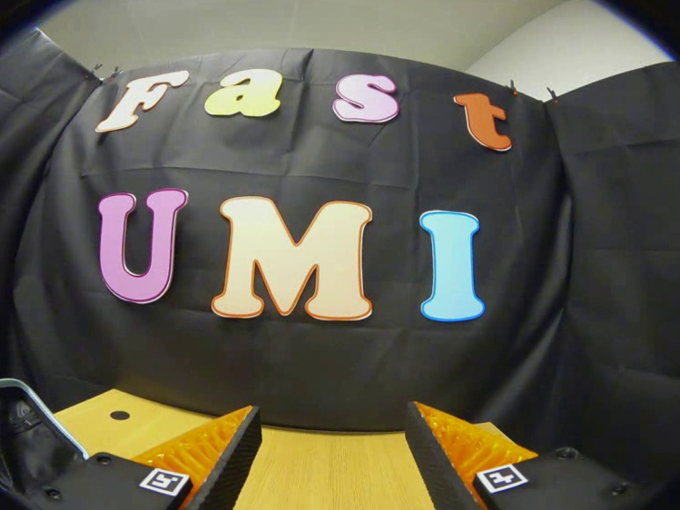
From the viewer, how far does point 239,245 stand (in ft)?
2.07

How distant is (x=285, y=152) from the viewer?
2.291 feet

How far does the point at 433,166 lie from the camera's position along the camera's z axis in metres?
0.74

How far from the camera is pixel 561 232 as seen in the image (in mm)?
737

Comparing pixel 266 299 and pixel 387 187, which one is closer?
pixel 266 299

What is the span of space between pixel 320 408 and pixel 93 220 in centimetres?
85.4

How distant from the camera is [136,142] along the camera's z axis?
2.118ft

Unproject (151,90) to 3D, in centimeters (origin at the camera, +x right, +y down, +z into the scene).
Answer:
(-65.4, -68.5, 69.3)

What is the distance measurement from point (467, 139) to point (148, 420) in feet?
4.16

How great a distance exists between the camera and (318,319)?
634 millimetres

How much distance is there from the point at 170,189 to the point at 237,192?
0.603ft

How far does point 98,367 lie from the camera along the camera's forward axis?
566mm

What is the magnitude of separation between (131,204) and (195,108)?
37.8cm

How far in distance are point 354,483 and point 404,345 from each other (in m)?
0.38

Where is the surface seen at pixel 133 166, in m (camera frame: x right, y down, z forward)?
(-0.580, -0.301, 0.630)

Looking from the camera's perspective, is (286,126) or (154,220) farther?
(286,126)

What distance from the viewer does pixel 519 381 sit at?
68.3cm

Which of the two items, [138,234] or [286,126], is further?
[286,126]

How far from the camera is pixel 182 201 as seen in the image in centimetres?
61.4

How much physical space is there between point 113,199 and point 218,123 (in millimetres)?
377

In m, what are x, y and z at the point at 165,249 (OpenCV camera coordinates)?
(-0.410, -0.024, 0.596)
